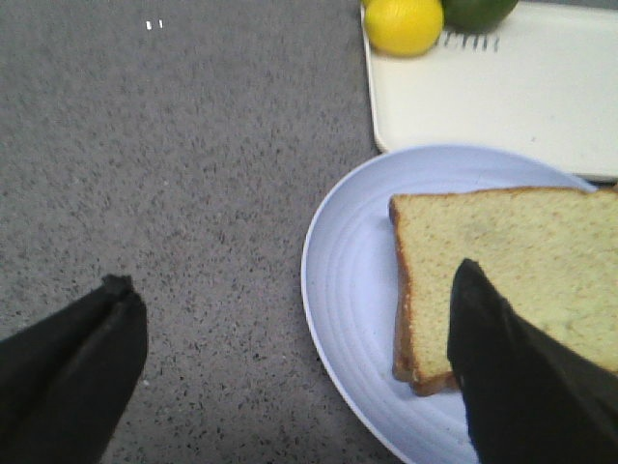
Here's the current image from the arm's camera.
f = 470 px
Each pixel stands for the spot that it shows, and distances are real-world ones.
pixel (126, 362)–pixel (38, 89) distance: 363 mm
closer one (pixel (309, 263), pixel (372, 68)): Pixel (309, 263)
point-to-point distance pixel (14, 107)–pixel (538, 156): 406 mm
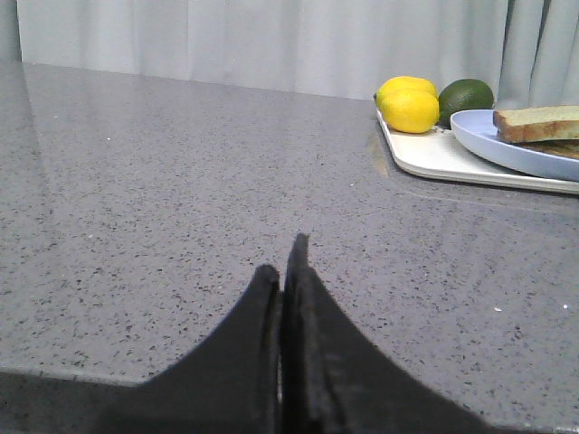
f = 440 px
pixel (214, 20)–pixel (141, 232) distance: 524 mm
closer one (pixel (141, 232), pixel (250, 206)): Pixel (141, 232)
point-to-point distance pixel (147, 25)–pixel (42, 162): 423 mm
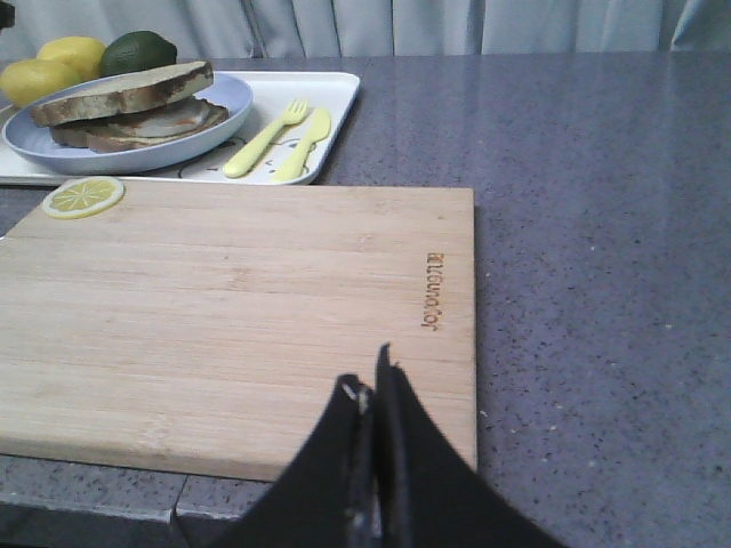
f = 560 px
pixel (336, 486)–pixel (427, 330) distance: 229 mm
closer one (pixel (97, 50), pixel (585, 271)): Pixel (585, 271)
point-to-point distance pixel (380, 171)–pixel (568, 304): 211 mm
